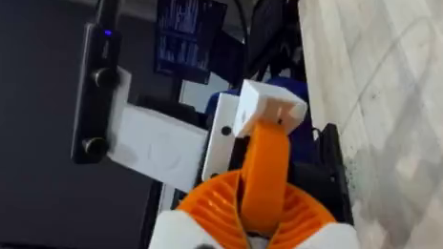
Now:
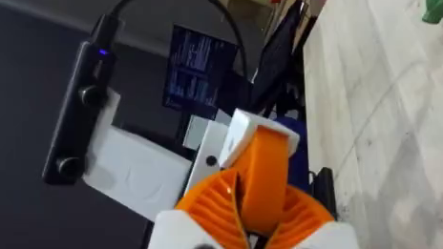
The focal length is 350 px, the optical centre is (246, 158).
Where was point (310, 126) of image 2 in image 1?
[311, 84]
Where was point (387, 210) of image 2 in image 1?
[393, 159]
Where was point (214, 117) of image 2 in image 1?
[207, 81]
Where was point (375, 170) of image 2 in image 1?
[380, 123]
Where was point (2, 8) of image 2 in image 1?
out of view
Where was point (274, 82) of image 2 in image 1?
[269, 41]
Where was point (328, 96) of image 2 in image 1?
[328, 53]
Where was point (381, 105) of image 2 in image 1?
[383, 59]
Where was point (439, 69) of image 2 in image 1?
[441, 20]
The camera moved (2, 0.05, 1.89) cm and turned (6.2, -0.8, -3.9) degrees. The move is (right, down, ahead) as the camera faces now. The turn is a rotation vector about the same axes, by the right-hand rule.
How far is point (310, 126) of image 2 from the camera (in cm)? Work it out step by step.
Match in image 1: (311, 84)
Lens distortion: small
Corrected for the turn = (311, 84) rotated by (-6.2, 0.8, 3.9) degrees = (319, 127)
Parallax in x = 319 - 310 = 9 px, too small to triangulate
Depth ~ 63.4 cm
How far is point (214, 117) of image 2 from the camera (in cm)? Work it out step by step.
Match in image 1: (207, 81)
Lens distortion: small
Corrected for the turn = (207, 81) rotated by (-6.2, 0.8, 3.9) degrees = (217, 118)
Parallax in x = 217 - 214 = 3 px, too small to triangulate
Depth ~ 240.1 cm
